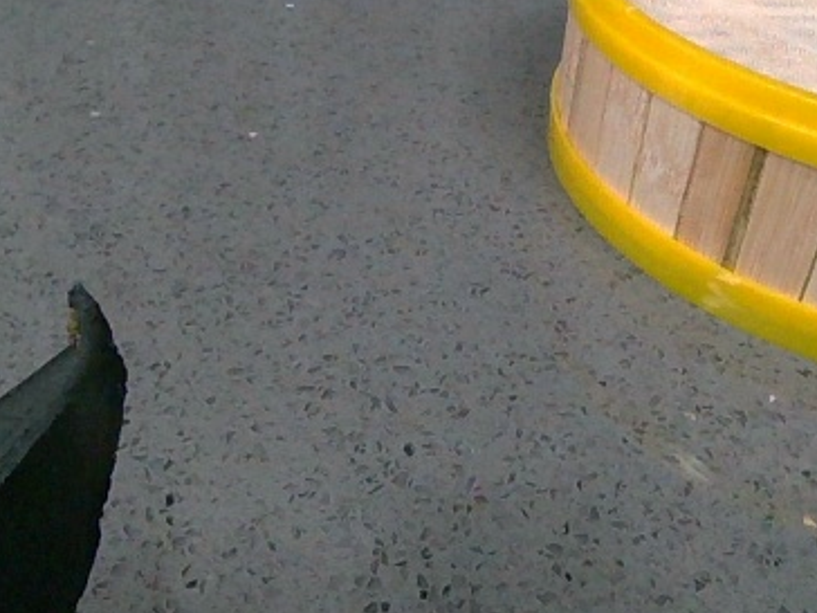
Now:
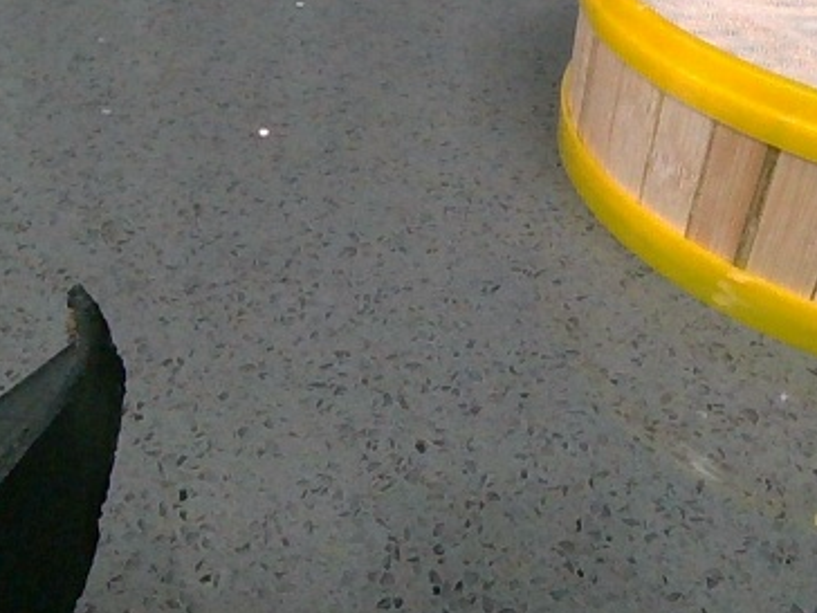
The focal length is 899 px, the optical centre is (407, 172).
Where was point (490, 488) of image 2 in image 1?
[478, 491]
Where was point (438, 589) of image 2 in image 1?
[426, 593]
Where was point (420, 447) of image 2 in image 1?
[408, 451]
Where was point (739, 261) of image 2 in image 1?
[728, 262]
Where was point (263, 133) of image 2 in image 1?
[252, 135]
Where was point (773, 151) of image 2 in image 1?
[761, 152]
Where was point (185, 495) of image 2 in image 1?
[171, 500]
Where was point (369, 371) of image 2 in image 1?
[357, 374]
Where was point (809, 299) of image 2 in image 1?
[797, 300]
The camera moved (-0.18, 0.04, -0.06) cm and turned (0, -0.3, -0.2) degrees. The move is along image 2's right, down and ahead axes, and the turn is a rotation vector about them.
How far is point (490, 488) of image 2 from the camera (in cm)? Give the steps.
Match in image 1: (478, 491)
Lens distortion: small
Corrected for the turn = (478, 491) rotated by (0, 0.3, 0.2) degrees = (482, 491)
Shift in x = 482 - 490 = -8 px, too small to triangulate
Depth: about 18.9 cm
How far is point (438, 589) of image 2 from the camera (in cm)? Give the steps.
Match in image 1: (426, 593)
Lens distortion: small
Corrected for the turn = (426, 593) rotated by (0, 0.3, 0.2) degrees = (429, 593)
Shift in x = 429 - 438 = -9 px, too small to triangulate
Depth: about 17.0 cm
